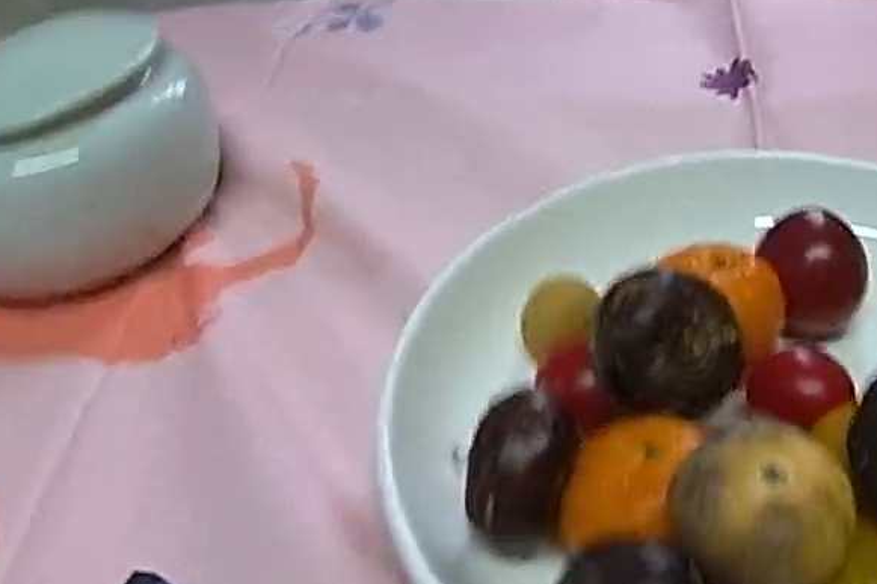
If a depth map placed the orange near (734,285) at the distance where the round tan fruit near (760,497) really is, would the mapped distance for the orange near (734,285) be too low or too high?
[A] too low
[B] too high
Answer:
A
If the frame were rotated by two half-turns, where would the orange near (734,285) sit relative to the white jar, left or right?
[A] right
[B] left
Answer:
A
In a left-right mirrored copy of the photo, which side of the white jar is the round tan fruit near (760,497) on, left or right?
[A] right
[B] left
Answer:
B
If the orange near (734,285) and the round tan fruit near (760,497) were towed in a line straight toward the camera, would the round tan fruit near (760,497) be in front?
[A] no
[B] yes
Answer:
B
If y counts upward from the bottom of the image, does min(y of the round tan fruit near (760,497), y of the white jar) equal the y of the round tan fruit near (760,497)?
[A] no
[B] yes
Answer:
B
Which of the orange near (734,285) or the white jar sits with a smaller gap to the image's upper border?
[A] the orange
[B] the white jar
Answer:
B
